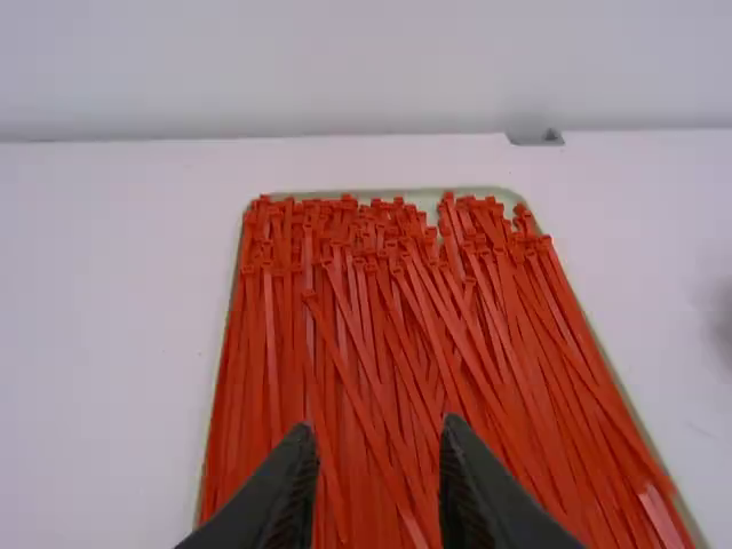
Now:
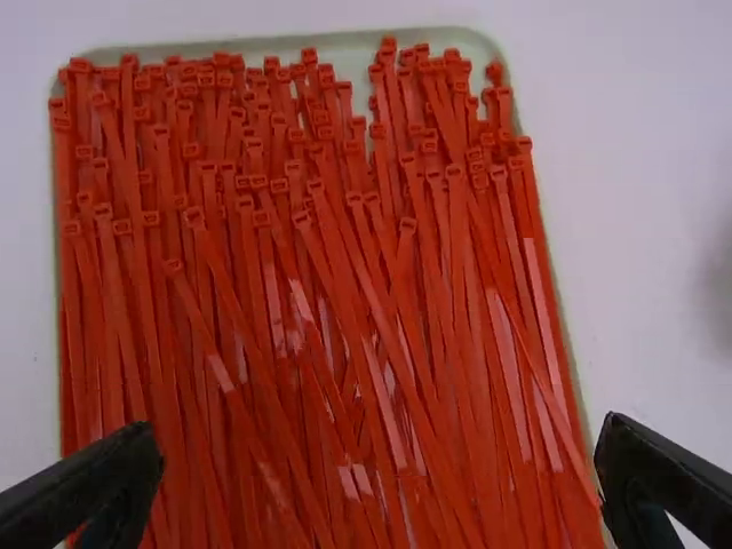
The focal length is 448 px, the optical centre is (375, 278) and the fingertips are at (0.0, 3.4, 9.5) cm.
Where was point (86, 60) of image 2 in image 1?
[267, 196]
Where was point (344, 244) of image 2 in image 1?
[426, 288]
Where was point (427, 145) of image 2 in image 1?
[479, 239]
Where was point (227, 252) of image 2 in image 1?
[345, 288]
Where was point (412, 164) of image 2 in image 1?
[470, 248]
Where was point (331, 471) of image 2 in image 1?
[418, 431]
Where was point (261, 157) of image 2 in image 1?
[369, 241]
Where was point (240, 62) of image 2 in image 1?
[356, 202]
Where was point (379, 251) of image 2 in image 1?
[451, 293]
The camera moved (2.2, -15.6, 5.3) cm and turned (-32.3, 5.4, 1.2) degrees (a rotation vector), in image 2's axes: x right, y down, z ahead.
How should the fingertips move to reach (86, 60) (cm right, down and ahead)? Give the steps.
Same point in image 1: (267, 196)
Lens distortion: small
Without the rotation = (267, 196) rotated by (32.3, -5.4, -1.2) degrees = (168, -141)
Parallax in y = -141 - 60 = -201 px
Pixels from centre = -141 - 278 = -419 px
Depth = (focal length · move down - pixels from centre · move ahead) / parallax = (448 · (-15.6) - (-419) · 5.3) / (-201) = (-6988.8 - (-2220.7)) / (-201) = -4768.1 / (-201) = 23.7 cm
Right of the camera ≈ -15.5 cm
Down from the camera ≈ -11.7 cm
Offset = (right, down, depth) - fingertips = (-15.5, -11.7, 23.7) - (0.0, 3.4, 9.5) = (-15.5, -15.1, 14.2) cm
If I closed now, would that point be between the fingertips? no
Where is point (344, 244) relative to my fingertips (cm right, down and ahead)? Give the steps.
Same point in image 1: (426, 288)
Lens distortion: small
Without the rotation = (426, 288) rotated by (32.3, -5.4, -1.2) degrees = (384, 8)
Parallax in y = 8 - 244 = -236 px
Pixels from centre = 8 - 278 = -270 px
Depth = (focal length · move down - pixels from centre · move ahead) / parallax = (448 · (-15.6) - (-270) · 5.3) / (-236) = (-6988.8 - (-1431)) / (-236) = -5557.8 / (-236) = 23.6 cm
Right of the camera = (x - centre x) · depth / focal length = (344 - 375) · 23.6 / 448 = -1.6 cm
Down from the camera = (y - centre y) · depth / focal length = (244 - 278) · 23.6 / 448 = -1.8 cm
Offset = (right, down, depth) - fingertips = (-1.6, -1.8, 23.6) - (0.0, 3.4, 9.5) = (-1.6, -5.2, 14.1) cm
If I closed now, would that point be between the fingertips? no
